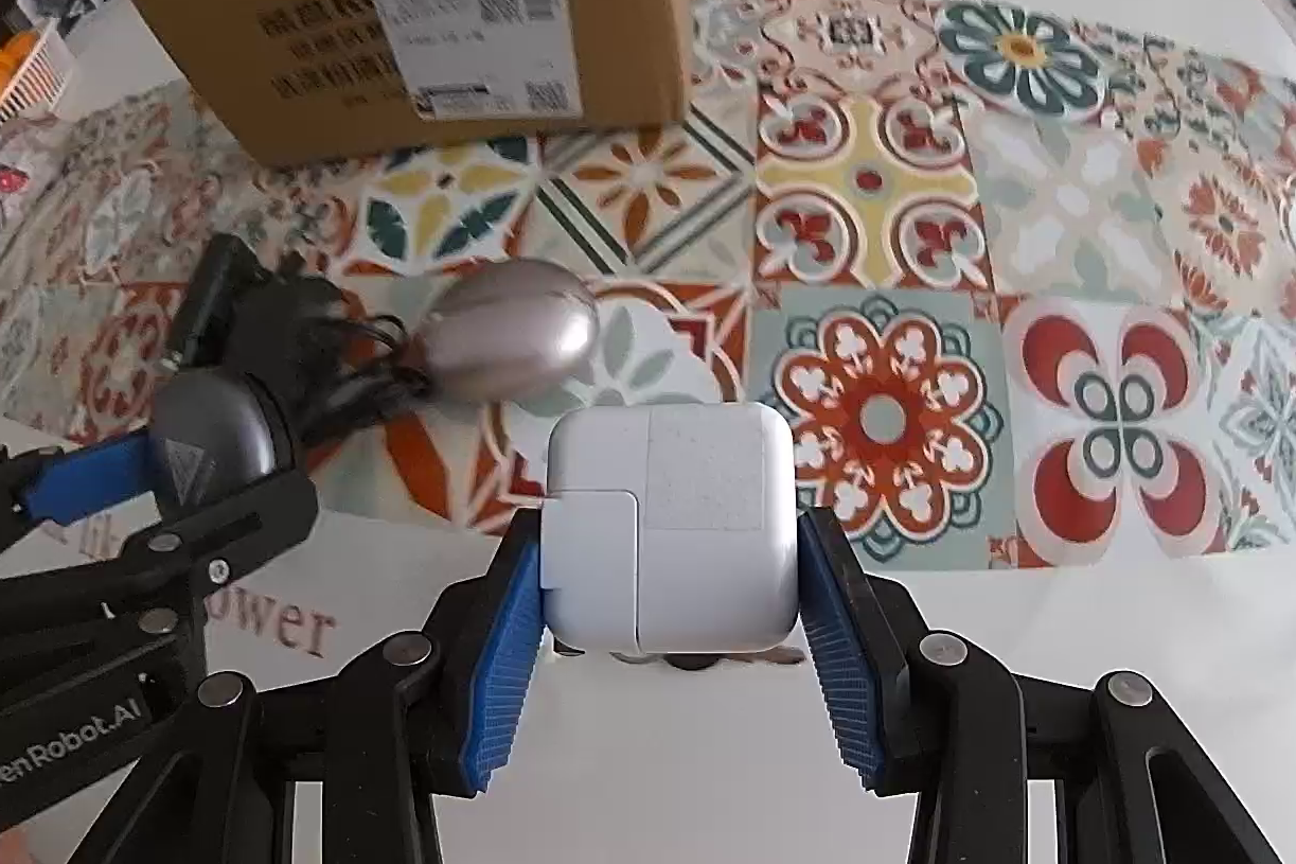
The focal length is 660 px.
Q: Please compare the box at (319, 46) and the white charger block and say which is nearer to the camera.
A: That's the white charger block.
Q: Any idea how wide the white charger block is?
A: Approximately 0.043m.
